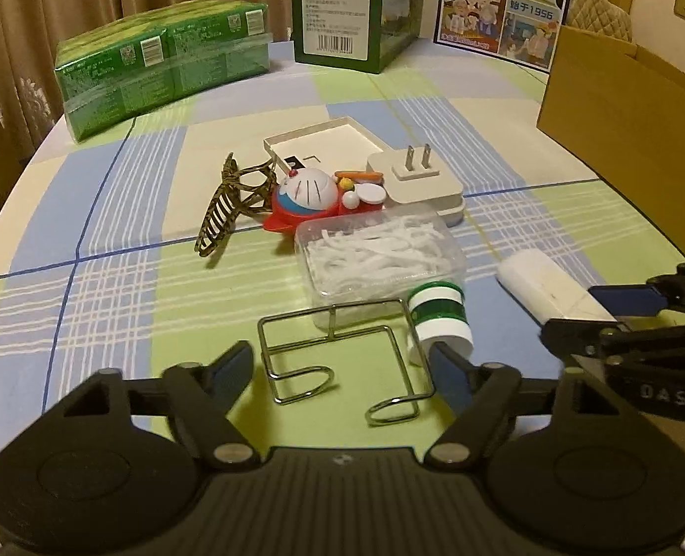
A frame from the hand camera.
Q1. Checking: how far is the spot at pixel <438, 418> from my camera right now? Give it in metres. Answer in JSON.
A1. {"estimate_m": 0.161}

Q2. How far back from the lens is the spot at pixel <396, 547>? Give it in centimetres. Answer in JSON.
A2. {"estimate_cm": 4.1}

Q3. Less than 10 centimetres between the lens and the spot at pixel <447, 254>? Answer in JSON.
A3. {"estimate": false}

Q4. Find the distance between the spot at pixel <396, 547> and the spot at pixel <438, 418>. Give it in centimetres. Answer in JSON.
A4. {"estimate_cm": 12.9}

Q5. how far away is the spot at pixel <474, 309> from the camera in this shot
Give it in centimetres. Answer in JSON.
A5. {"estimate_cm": 20.3}

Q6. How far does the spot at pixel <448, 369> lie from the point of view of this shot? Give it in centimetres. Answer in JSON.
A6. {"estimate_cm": 11.8}

